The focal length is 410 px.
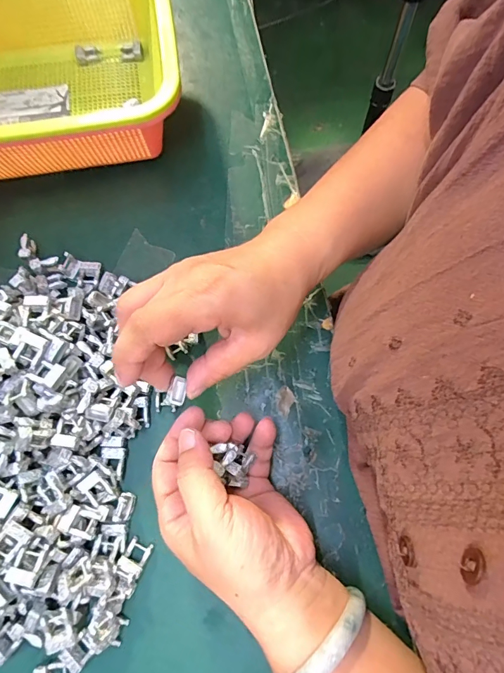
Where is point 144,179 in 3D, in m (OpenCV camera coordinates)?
(-0.096, -0.140, 0.362)

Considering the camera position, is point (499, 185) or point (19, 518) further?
point (19, 518)

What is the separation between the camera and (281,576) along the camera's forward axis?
207mm

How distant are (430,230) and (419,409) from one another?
0.270 feet

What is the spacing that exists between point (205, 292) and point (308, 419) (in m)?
0.138

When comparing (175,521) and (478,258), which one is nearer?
(478,258)

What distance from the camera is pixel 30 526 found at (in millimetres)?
258

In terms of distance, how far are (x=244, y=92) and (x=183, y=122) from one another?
0.066m

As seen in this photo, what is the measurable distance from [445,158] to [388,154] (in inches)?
2.47

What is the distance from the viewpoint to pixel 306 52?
1.451 m

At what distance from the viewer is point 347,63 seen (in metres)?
1.444

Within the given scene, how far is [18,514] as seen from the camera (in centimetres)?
25.3

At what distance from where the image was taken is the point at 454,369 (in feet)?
0.545

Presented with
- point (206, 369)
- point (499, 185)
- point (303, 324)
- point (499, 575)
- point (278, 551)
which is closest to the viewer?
point (499, 575)

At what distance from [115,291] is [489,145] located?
261 millimetres

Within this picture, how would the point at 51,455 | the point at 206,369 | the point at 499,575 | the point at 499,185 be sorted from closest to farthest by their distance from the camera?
the point at 499,575
the point at 499,185
the point at 206,369
the point at 51,455

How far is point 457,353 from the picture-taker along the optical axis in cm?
16.5

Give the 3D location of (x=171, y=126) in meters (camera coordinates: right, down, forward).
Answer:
(-0.074, -0.194, 0.375)

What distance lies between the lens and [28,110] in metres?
0.369

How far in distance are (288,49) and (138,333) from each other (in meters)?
1.629

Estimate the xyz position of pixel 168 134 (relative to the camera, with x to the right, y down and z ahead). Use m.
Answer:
(-0.077, -0.186, 0.374)

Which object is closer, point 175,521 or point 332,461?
point 175,521

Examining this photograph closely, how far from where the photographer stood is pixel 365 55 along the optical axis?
1.411 metres
